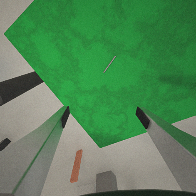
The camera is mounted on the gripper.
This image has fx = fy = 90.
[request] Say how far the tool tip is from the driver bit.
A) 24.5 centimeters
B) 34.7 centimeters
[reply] A
